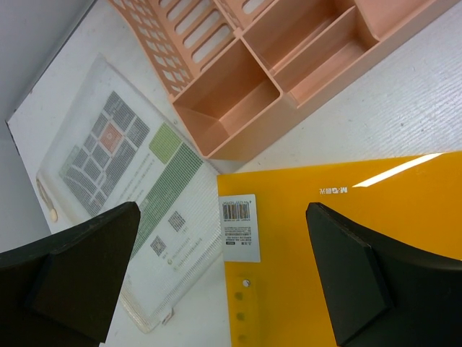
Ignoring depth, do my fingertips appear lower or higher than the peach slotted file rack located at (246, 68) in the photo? The fingertips are lower in the photo.
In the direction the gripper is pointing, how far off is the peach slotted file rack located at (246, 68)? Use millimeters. The fingertips would draw even with the peach slotted file rack located at (246, 68) after a forward move of 161 millimeters.
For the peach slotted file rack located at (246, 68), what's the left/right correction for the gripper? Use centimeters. Measured left/right from the fingertips, the peach slotted file rack located at (246, 68) sits 1.9 centimeters to the right.
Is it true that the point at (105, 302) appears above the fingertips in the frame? No.
